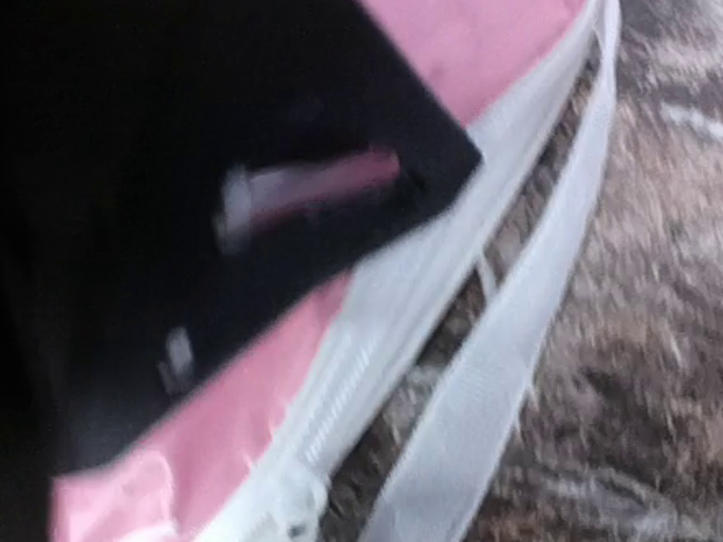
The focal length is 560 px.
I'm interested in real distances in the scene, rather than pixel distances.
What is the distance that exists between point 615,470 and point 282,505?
0.222 ft

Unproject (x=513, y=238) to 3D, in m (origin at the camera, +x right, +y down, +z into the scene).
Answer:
(0.033, -0.007, 0.118)

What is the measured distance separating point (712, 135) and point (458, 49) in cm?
6.3

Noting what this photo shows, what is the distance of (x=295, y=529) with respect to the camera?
107mm

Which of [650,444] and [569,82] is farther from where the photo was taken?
[569,82]

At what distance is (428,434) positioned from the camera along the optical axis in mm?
111

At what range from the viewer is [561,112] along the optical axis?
12.2 centimetres

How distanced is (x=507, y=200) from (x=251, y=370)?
0.065m

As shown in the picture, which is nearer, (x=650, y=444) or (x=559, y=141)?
(x=650, y=444)

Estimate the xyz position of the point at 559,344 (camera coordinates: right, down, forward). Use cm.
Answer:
(4.1, 1.5, 11.0)

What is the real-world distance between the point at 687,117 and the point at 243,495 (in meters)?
0.131

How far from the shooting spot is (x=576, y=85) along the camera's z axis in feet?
0.404

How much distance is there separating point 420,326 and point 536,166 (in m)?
0.045

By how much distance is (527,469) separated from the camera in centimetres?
10.4

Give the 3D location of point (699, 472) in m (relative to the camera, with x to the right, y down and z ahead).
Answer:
(0.069, 0.040, 0.095)

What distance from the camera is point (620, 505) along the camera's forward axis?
98mm

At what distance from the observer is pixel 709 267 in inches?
4.16

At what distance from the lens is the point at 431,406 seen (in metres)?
0.112

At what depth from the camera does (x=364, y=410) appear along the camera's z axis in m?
0.112
